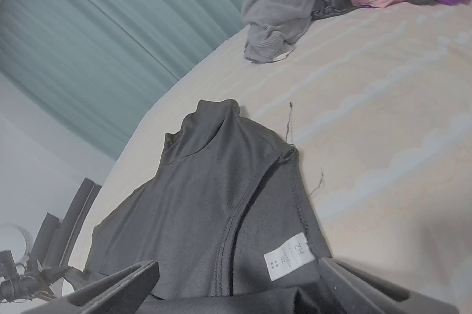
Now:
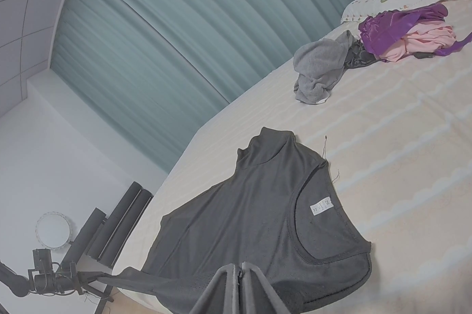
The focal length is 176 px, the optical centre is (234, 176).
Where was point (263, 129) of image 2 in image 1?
[201, 103]
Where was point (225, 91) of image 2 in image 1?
[176, 69]
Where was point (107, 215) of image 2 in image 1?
[61, 219]
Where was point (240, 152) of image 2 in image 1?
[169, 137]
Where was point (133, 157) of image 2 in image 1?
[82, 151]
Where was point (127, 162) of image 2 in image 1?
[76, 158]
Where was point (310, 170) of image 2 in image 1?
[263, 168]
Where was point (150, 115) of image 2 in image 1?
[94, 102]
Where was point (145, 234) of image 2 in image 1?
[83, 249]
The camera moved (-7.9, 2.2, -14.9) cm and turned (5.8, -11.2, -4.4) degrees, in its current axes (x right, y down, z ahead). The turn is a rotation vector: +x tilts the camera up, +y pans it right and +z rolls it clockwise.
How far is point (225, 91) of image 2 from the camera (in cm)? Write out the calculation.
Same point in image 1: (176, 69)
Lens distortion: too large to triangulate
Depth by eye ≈ 169.4 cm
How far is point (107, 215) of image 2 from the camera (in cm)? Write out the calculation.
Same point in image 1: (61, 219)
Lens distortion: too large to triangulate
Depth by eye ≈ 200.6 cm
